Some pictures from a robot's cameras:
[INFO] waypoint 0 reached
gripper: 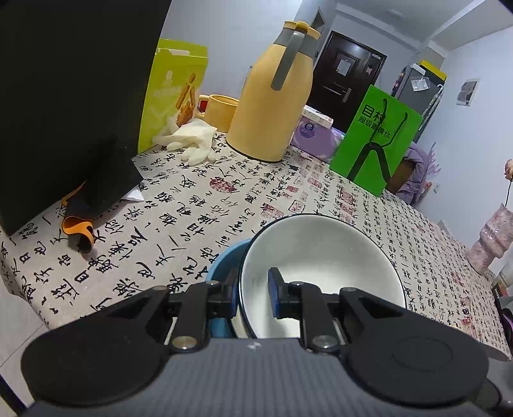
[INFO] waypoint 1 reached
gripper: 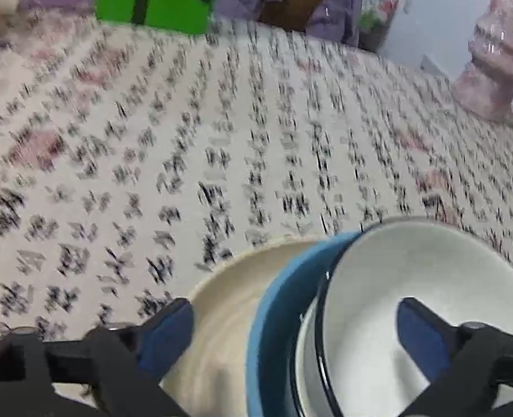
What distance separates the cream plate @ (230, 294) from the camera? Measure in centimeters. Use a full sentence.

From the viewpoint of this photo, the cream plate @ (230, 294) is 22.8 centimeters away.

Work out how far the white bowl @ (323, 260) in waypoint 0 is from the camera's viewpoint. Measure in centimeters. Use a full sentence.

From where the picture was taken, the white bowl @ (323, 260) in waypoint 0 is about 17.8 centimeters away.

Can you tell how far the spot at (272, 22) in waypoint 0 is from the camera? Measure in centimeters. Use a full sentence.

The camera is separated from the spot at (272, 22) in waypoint 0 by 216.3 centimeters.

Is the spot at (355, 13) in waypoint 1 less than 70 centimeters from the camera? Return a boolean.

False

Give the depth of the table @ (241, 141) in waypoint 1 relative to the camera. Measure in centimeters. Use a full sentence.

Along the camera's viewing axis, the table @ (241, 141) in waypoint 1 is 40.4 centimeters out.

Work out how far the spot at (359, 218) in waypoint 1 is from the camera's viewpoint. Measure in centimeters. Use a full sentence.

Seen from the camera, the spot at (359, 218) in waypoint 1 lies at a depth of 35.7 centimeters.

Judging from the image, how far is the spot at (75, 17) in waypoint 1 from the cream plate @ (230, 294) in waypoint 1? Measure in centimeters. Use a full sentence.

The actual distance between the spot at (75, 17) in waypoint 1 and the cream plate @ (230, 294) in waypoint 1 is close to 55.6 centimeters.

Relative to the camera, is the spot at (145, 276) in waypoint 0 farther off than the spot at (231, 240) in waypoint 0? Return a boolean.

False

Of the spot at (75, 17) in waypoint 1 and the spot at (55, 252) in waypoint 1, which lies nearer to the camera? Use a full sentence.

Out of the spot at (75, 17) in waypoint 1 and the spot at (55, 252) in waypoint 1, closest to the camera is the spot at (55, 252) in waypoint 1.

